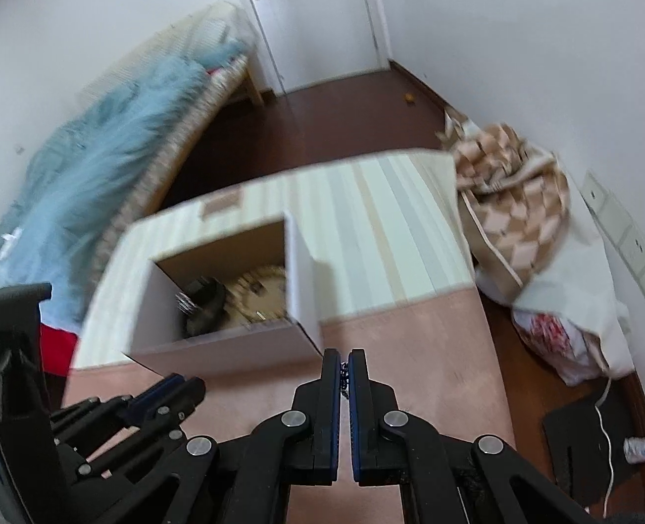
Depth to pixel (167, 145), please.
(A) 0.554 metres (B) 0.825 metres

B

What depth does the camera see pixel (158, 237) at?
(A) 0.713 metres (B) 0.470 metres

B

What's the distance from my viewpoint to pixel (452, 204)?
(A) 0.145 metres (B) 0.389 metres (C) 0.088 metres (D) 0.237 metres

B

Which is the far one, pixel (571, 140) or pixel (442, 56)?
(A) pixel (571, 140) (B) pixel (442, 56)

B

Out of pixel (380, 365) and pixel (374, 46), which is closer in?
(A) pixel (374, 46) (B) pixel (380, 365)

B

What is the direct line distance between pixel (571, 140) and pixel (374, 46)?
(A) 0.903 metres (B) 4.198 metres (C) 0.419 metres (D) 1.947 metres

D

What's the spatial distance between pixel (167, 145) and pixel (380, 365)?
(A) 0.472 metres (B) 0.243 metres (C) 0.125 metres (D) 0.916 metres

D

